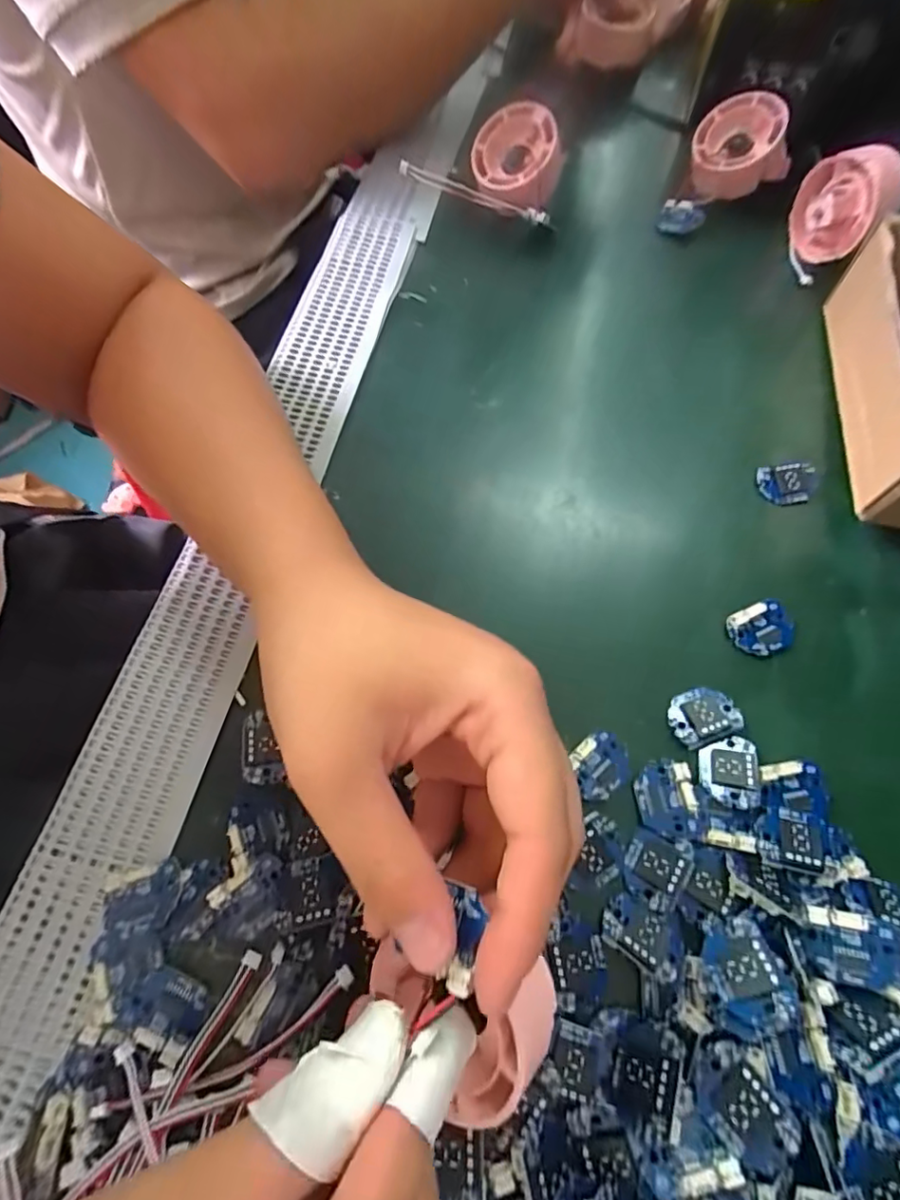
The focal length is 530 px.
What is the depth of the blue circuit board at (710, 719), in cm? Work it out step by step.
Edge pixels: (669, 729), (734, 704)
Physical size: about 3.0 cm
Size in the image = sqrt((734 - 669)^2 + (729 - 704)^2) = 70 px
Distance from the camera = focal length * physical size / size in the image = 530 * 3.0 / 70 = 22.7 cm
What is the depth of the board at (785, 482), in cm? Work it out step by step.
Edge pixels: (754, 484), (817, 484)
Physical size: about 3.3 cm
Size in the image = 817 - 754 = 63 px
Distance from the camera = focal length * physical size / size in the image = 530 * 3.3 / 63 = 27.8 cm
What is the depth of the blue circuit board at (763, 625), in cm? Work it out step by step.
Edge pixels: (731, 644), (789, 618)
Physical size: about 2.9 cm
Size in the image = sqrt((789 - 731)^2 + (644 - 618)^2) = 64 px
Distance from the camera = focal length * physical size / size in the image = 530 * 2.9 / 64 = 24.0 cm
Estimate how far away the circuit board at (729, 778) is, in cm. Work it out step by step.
Edge pixels: (732, 735), (732, 809)
Physical size: about 3.0 cm
Size in the image = 809 - 735 = 74 px
Distance from the camera = focal length * physical size / size in the image = 530 * 3.0 / 74 = 21.5 cm
